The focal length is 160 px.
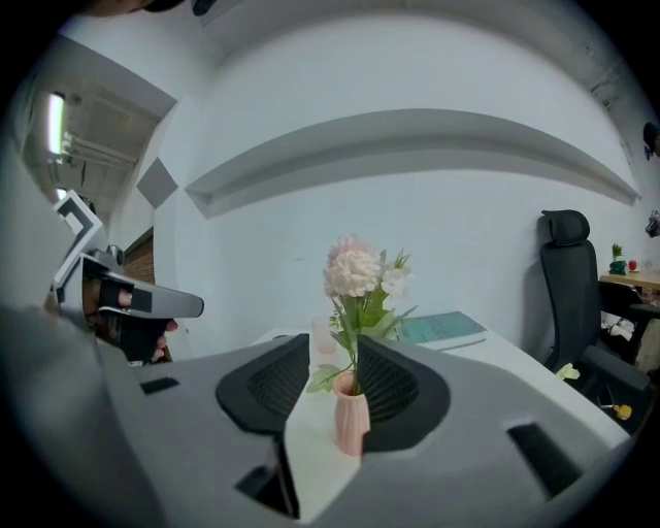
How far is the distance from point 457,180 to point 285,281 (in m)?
0.799

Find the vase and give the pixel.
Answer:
[350,413]

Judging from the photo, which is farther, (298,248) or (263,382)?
(298,248)

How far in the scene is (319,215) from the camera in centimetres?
59.4

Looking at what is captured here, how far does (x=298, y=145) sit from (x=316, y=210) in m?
0.277

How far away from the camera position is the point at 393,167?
52.2cm

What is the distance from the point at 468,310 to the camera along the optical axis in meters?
0.456

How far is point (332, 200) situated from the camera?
0.581m

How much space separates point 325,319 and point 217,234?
0.746 m

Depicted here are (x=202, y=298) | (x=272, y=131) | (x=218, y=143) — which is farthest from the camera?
(x=202, y=298)

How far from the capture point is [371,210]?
0.545 metres

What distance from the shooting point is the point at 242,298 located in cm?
69.4

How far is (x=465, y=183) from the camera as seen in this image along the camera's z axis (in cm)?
45.2

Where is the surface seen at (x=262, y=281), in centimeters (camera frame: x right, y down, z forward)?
(-30.6, 9.2, 66.1)

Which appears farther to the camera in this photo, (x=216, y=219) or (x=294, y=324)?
(x=216, y=219)

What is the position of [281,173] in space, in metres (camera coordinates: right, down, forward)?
(-0.226, -0.394, 0.637)

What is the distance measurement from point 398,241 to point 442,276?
0.678 feet

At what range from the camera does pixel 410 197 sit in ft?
1.672
